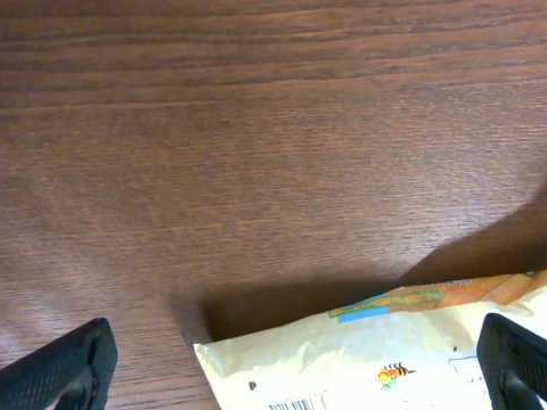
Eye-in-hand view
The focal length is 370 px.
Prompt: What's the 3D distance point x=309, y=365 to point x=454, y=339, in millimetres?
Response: Approximately 61 millimetres.

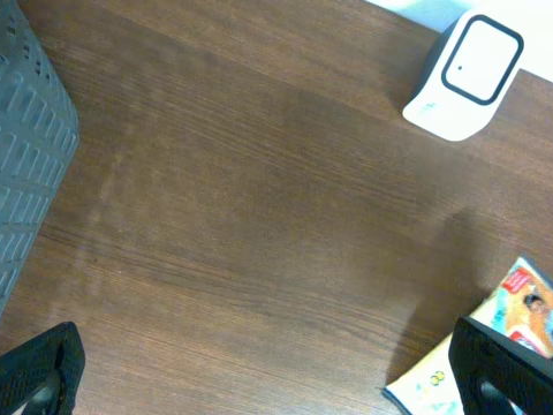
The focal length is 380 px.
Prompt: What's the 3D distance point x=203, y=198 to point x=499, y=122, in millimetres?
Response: Approximately 415 millimetres.

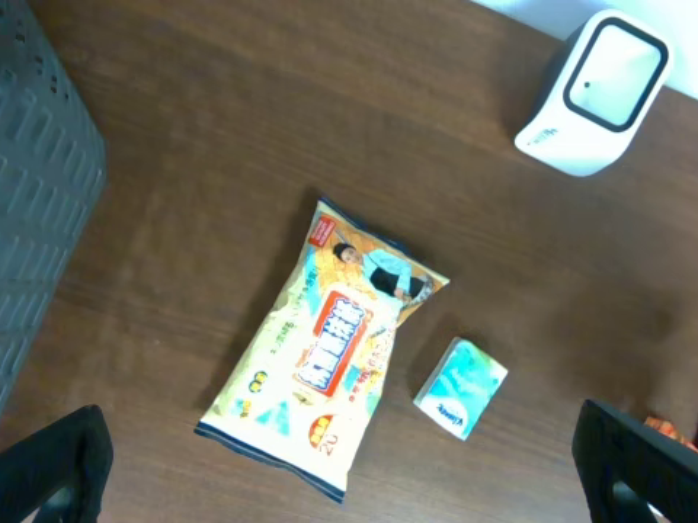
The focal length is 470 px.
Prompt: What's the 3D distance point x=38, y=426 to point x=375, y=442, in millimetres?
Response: Approximately 288 millimetres.

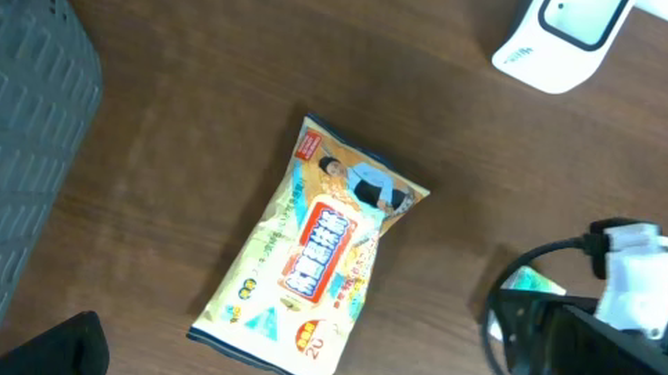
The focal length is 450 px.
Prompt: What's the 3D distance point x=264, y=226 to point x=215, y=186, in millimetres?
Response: Approximately 65 millimetres.

